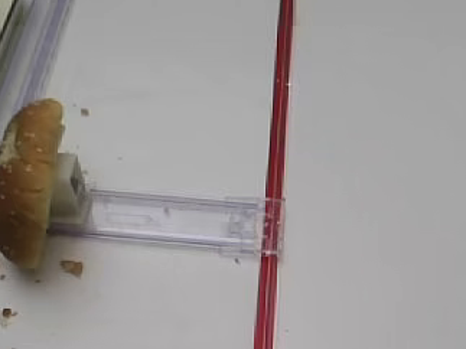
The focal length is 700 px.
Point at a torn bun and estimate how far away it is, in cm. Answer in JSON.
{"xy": [26, 168], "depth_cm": 34.0}
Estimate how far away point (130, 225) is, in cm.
41.5
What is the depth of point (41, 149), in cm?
34.5
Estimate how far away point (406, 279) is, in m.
0.406
